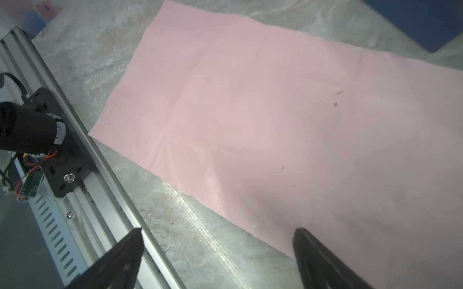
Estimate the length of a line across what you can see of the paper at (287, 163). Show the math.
Actual span ≈ 26.5 cm
Edge pixels: (267, 242), (320, 37)
Span in the image = √((320 − 267)² + (242 − 37)²) = 212 px
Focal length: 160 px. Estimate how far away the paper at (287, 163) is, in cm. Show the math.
Distance = focal length × actual span / span in the image = 160 × 26.5 / 212 = 20.0 cm
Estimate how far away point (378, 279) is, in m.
0.164
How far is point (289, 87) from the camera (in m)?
0.222
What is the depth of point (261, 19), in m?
0.253
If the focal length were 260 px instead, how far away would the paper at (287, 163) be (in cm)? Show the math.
Distance = focal length × actual span / span in the image = 260 × 26.5 / 212 = 32.5 cm
